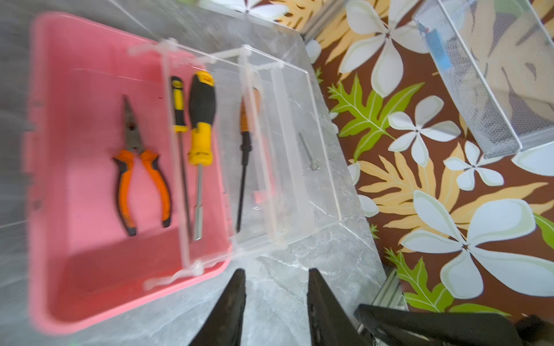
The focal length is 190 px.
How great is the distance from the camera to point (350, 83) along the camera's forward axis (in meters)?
0.574

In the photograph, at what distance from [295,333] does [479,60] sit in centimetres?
57.9

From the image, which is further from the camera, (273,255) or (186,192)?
(273,255)

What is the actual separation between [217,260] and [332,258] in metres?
0.316

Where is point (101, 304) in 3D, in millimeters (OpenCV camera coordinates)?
(-156, 112, 173)

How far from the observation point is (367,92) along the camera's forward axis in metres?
0.544

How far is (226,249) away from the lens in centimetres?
22.8

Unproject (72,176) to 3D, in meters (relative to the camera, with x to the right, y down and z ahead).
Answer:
(-0.227, 0.006, 0.216)

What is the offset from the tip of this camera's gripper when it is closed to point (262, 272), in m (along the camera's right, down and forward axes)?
(-0.022, 0.110, 0.235)

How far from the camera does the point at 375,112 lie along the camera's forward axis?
537mm

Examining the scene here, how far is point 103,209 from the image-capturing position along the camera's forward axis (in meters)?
0.225

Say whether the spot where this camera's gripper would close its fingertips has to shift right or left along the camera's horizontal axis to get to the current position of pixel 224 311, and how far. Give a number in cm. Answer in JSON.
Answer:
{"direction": "left", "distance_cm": 1.7}

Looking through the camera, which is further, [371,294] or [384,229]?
[384,229]

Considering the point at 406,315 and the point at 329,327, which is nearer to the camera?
the point at 329,327

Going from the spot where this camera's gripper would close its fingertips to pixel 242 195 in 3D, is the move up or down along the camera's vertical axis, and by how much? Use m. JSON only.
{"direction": "up", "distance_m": 0.021}

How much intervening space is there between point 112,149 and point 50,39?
0.359ft

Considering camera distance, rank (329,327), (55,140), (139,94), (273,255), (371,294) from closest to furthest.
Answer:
(329,327), (55,140), (139,94), (273,255), (371,294)

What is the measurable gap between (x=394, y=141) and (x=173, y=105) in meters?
0.527

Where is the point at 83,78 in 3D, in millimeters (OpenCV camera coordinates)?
(-238, -107, 240)

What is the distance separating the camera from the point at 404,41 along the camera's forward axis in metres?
0.458

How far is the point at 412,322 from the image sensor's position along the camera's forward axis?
11.7 centimetres

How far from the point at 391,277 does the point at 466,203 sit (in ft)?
0.909

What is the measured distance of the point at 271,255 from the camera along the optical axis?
0.347 m

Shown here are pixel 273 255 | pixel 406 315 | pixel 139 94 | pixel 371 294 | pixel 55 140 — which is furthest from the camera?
pixel 371 294

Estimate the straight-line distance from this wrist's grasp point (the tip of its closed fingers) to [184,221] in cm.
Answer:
14.0

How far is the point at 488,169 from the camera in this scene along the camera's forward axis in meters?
0.398
